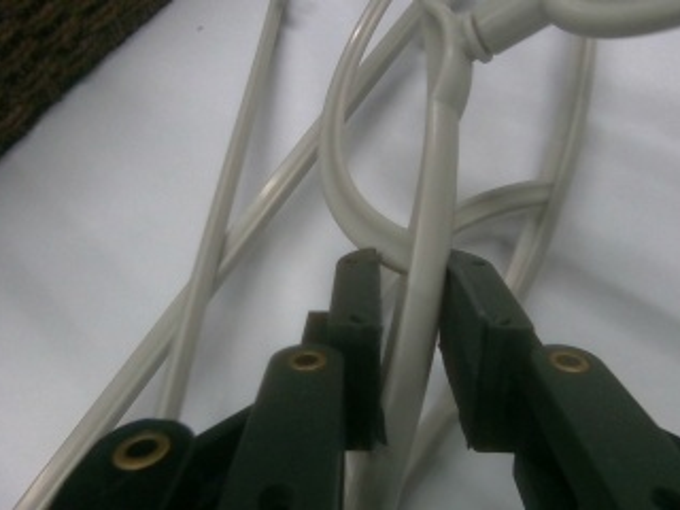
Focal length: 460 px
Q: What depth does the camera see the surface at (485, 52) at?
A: 3.7 inches
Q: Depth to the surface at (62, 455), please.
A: 6.4 inches
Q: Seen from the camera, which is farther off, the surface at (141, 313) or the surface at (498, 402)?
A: The surface at (141, 313)
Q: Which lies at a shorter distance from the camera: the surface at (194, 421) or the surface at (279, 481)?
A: The surface at (279, 481)
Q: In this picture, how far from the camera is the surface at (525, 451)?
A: 2.6 inches
